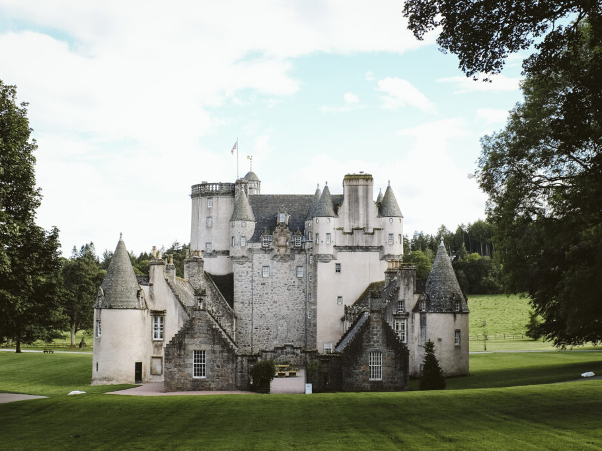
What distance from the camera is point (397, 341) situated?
3883cm

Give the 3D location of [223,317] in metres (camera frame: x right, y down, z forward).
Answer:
(-7.20, 8.54, 63.66)

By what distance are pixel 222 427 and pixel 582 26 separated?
24.4 meters

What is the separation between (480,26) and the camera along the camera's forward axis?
65.1ft

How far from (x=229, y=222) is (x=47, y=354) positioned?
23.0 metres

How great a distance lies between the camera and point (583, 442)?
18928 millimetres

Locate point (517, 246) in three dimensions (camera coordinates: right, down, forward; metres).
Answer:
(11.11, 1.09, 35.65)

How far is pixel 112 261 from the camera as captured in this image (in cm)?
4807

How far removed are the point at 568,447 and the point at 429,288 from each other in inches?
1260

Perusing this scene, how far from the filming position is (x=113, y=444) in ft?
65.8

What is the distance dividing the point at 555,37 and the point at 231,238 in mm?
49486

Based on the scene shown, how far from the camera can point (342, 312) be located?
64584 mm

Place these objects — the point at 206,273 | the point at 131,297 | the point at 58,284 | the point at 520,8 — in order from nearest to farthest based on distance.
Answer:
1. the point at 520,8
2. the point at 58,284
3. the point at 131,297
4. the point at 206,273

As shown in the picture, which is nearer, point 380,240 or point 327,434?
point 327,434

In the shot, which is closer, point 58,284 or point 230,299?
point 58,284

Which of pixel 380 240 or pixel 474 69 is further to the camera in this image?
pixel 380 240

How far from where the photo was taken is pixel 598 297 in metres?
30.4

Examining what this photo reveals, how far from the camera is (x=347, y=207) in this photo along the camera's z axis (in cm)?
6634

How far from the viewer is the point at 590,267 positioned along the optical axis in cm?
3060

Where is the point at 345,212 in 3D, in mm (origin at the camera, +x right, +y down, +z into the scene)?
(4241, -1203, 66341)

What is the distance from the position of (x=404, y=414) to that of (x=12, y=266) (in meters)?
21.5

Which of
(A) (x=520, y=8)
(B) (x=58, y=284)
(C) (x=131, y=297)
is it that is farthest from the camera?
(C) (x=131, y=297)

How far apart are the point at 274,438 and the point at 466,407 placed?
8801mm
